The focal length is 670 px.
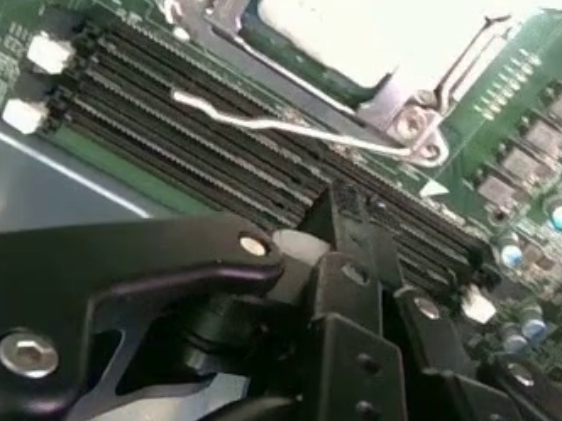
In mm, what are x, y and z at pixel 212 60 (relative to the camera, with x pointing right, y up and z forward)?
(-19, 42, 195)

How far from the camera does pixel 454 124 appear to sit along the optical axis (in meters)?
0.198

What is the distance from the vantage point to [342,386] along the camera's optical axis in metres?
0.083

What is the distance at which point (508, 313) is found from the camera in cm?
23.0

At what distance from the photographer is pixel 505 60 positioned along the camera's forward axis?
0.616 feet

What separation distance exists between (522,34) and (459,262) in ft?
0.240

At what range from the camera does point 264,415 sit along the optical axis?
0.082 metres

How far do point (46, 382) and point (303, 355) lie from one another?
0.127 ft

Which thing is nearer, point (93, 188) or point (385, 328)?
point (385, 328)

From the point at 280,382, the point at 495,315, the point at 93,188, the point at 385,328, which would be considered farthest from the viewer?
the point at 495,315

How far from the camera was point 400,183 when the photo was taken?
8.25 inches

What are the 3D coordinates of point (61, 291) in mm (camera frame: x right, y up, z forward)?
(-26, -10, 81)

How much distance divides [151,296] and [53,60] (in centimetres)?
11.1

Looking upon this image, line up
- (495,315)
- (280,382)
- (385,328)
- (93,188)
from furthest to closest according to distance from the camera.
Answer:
(495,315) → (93,188) → (385,328) → (280,382)

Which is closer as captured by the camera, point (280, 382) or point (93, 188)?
point (280, 382)

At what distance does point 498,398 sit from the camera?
97mm

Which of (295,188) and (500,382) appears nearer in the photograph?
(500,382)

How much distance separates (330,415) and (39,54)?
0.139 metres

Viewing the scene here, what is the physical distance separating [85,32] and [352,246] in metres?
0.096

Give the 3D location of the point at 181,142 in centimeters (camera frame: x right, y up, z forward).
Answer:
(-3.0, 2.0, 20.6)

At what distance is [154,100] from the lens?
7.83 inches

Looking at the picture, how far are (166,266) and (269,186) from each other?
117mm

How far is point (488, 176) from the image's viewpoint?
19.9cm
